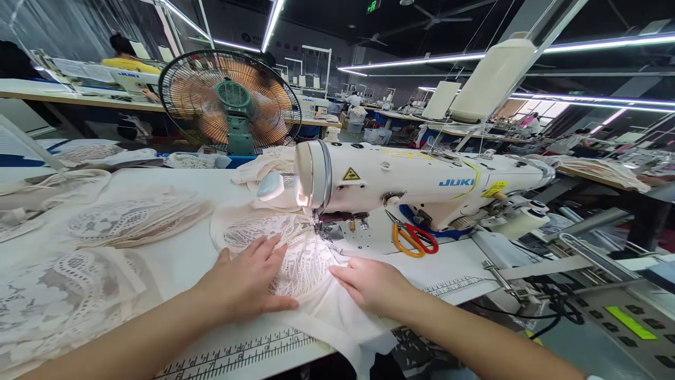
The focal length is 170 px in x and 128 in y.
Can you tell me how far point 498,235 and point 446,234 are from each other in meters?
0.138

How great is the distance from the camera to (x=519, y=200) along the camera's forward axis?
31.7cm

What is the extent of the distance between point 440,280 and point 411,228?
0.455 ft

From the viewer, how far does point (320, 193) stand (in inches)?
7.26

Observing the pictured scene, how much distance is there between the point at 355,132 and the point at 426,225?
14.380 ft

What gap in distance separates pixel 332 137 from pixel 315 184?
0.290 feet

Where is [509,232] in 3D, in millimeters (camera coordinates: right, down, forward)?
(400, 136, 408)

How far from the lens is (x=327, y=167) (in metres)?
0.177

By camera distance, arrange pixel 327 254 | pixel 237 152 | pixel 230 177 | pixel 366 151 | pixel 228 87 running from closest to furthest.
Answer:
pixel 366 151 → pixel 327 254 → pixel 230 177 → pixel 228 87 → pixel 237 152

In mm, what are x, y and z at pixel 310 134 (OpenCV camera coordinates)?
(-417, -878, 1970)

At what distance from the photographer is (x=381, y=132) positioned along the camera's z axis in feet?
11.411

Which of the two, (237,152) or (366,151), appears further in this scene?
(237,152)

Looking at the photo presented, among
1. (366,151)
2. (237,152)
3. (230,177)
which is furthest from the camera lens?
(237,152)

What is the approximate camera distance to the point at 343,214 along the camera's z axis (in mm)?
246

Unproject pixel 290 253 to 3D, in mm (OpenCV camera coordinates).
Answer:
(-93, 141, 280)

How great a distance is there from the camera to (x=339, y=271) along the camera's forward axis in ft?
0.819

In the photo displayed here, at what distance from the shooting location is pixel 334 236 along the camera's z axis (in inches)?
13.84

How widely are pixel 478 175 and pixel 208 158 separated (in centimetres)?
75.6

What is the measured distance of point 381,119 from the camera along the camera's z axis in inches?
142.34

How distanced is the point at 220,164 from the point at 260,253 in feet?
1.750

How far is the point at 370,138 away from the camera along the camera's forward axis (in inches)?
134.39

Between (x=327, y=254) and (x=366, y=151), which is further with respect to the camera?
(x=327, y=254)
